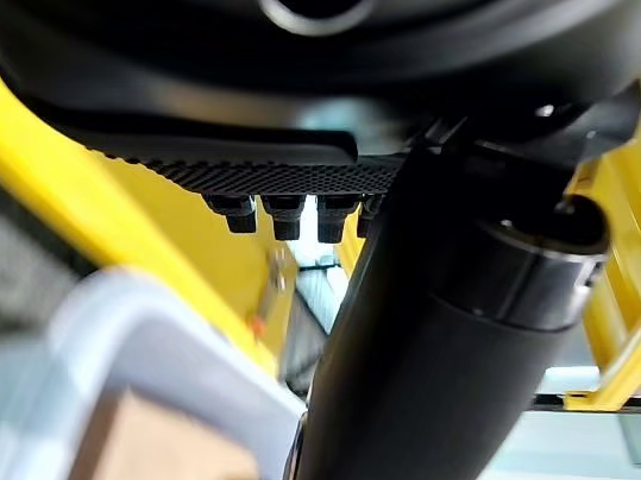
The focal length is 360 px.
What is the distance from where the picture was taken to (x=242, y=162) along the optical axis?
0.071 metres

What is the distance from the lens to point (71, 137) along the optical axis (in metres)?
0.063

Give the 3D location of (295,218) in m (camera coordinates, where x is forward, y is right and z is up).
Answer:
(0.165, -0.011, 0.010)

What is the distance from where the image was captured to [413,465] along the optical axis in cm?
6.4

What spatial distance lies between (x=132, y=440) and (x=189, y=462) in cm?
7.8

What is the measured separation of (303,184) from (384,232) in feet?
0.128

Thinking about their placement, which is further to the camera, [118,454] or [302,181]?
[118,454]

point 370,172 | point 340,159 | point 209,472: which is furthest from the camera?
point 209,472

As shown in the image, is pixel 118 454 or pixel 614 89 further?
pixel 118 454

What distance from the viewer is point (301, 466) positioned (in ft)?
0.262

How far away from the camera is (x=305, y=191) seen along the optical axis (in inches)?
4.01

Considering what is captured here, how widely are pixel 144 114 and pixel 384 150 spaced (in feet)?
0.130

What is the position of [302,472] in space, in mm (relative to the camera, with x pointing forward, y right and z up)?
(79, -4, -53)

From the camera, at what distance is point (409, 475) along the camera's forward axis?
0.065 metres

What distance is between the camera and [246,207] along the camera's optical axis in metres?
0.151

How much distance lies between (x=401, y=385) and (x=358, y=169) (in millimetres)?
48

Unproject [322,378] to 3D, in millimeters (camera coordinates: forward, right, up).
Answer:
(73, 1, -29)

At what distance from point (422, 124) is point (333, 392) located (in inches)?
2.00

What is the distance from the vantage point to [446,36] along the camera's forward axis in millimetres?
47

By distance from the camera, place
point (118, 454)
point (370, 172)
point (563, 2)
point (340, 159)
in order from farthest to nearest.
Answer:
point (118, 454), point (370, 172), point (340, 159), point (563, 2)

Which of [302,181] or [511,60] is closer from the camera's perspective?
[511,60]

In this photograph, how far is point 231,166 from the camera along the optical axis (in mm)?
77

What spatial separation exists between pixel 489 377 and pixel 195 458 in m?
0.391
